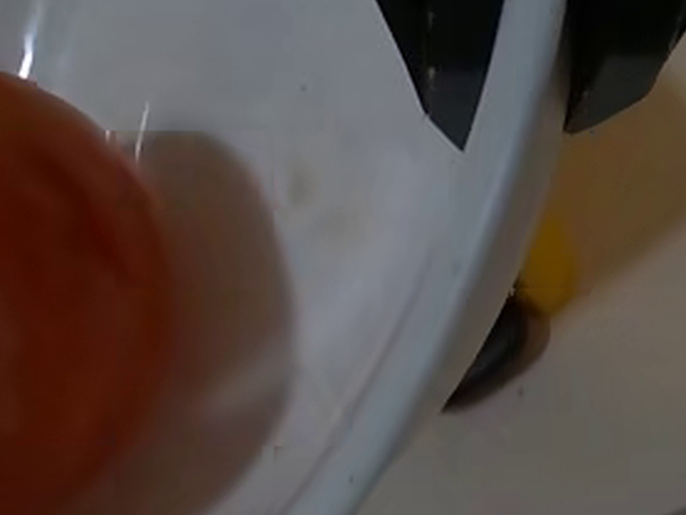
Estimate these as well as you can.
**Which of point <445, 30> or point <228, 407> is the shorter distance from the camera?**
point <445, 30>

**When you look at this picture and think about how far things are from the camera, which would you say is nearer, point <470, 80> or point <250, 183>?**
point <470, 80>

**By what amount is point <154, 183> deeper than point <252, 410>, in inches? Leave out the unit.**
0.8

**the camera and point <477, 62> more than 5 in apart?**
No.

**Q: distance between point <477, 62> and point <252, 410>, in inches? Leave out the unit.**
2.8

